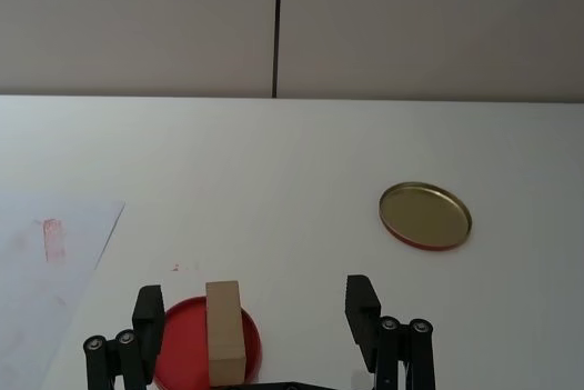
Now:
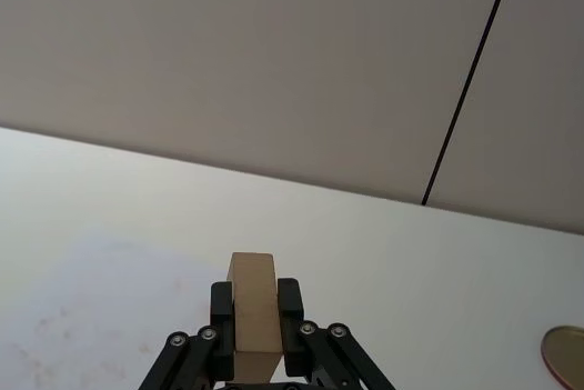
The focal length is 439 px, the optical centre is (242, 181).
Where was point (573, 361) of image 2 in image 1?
[405, 213]
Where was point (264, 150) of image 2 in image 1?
[97, 66]
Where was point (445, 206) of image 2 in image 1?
[292, 94]
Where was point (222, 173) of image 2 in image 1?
[57, 100]
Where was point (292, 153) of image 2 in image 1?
[126, 65]
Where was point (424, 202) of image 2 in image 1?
[274, 95]
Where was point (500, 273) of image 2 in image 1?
[343, 148]
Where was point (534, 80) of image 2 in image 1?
out of view
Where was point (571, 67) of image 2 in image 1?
out of view
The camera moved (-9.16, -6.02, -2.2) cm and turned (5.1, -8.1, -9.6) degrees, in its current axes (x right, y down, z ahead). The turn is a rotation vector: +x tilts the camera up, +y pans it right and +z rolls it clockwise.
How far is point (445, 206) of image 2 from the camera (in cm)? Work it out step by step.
Match in image 1: (292, 94)
Lens distortion: small
Without the rotation = (292, 94) rotated by (-5.1, 8.1, 9.6) degrees = (366, 147)
Parallax in x = 366 - 445 = -79 px
Pixels from centre = 366 - 242 = 124 px
Depth = (focal length * move right - pixels from centre * move ahead) / parallax = (439 * (-9.16) - 124 * (-2.2)) / (-79) = (-4021.24 - (-272.8)) / (-79) = -3748.44 / (-79) = 47.4 cm
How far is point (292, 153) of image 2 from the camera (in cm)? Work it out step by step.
Match in image 1: (126, 65)
Lens distortion: small
Without the rotation = (126, 65) rotated by (-5.1, 8.1, 9.6) degrees = (208, 96)
Parallax in x = 208 - 292 = -84 px
Pixels from centre = 208 - 242 = -34 px
Depth = (focal length * move right - pixels from centre * move ahead) / parallax = (439 * (-9.16) - (-34) * (-2.2)) / (-84) = (-4021.24 - 74.8) / (-84) = -4096.04 / (-84) = 48.8 cm
